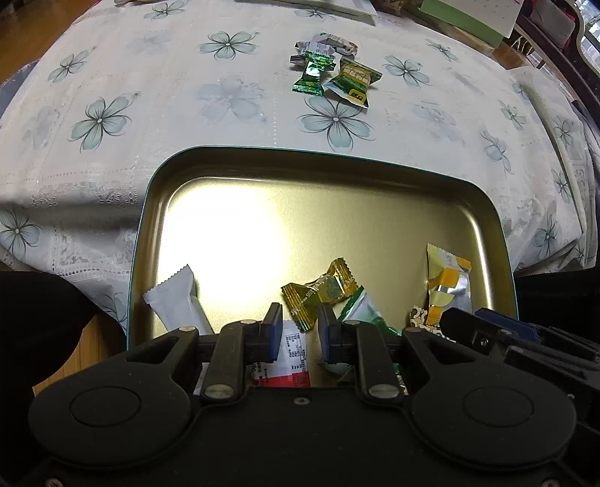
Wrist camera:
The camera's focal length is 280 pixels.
Q: Which one is less deep in the scene, the spot at 510,70 or the green-white packet near 359,307?
(A) the green-white packet near 359,307 (B) the spot at 510,70
A: A
Q: Which one is less deep in the scene, the spot at 432,436 or the spot at 521,170?
(A) the spot at 521,170 (B) the spot at 432,436
A: B
Q: Which one is less deep in the scene, the red-white packet near 294,355 or the flowered tablecloth near 150,111?
(A) the flowered tablecloth (B) the red-white packet
A: B
Q: Which one is less deep in the scene, the gold metal tray near 337,165 or the white packet near 176,300?
(A) the white packet (B) the gold metal tray
A: A
Q: Which one is less deep in the scene, the spot at 431,287 or the spot at 177,277?
(A) the spot at 177,277 (B) the spot at 431,287
A: A
